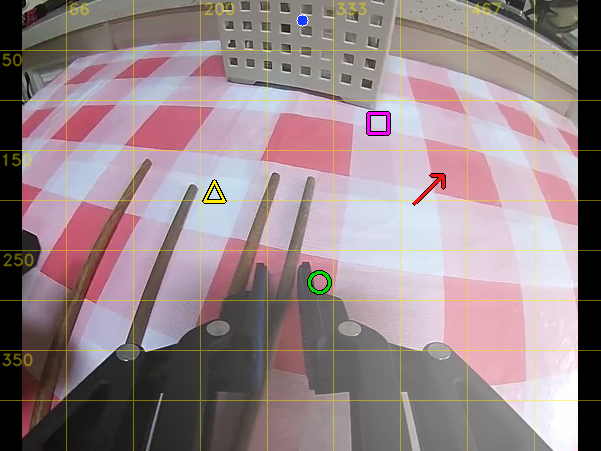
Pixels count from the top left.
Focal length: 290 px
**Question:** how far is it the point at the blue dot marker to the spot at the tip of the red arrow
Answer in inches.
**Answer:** around 5.9 in

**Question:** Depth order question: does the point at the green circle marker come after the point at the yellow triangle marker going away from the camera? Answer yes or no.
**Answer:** no

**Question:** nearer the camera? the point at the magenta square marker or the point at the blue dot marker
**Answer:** the point at the blue dot marker

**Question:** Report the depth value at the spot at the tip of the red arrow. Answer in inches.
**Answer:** around 7.0 in

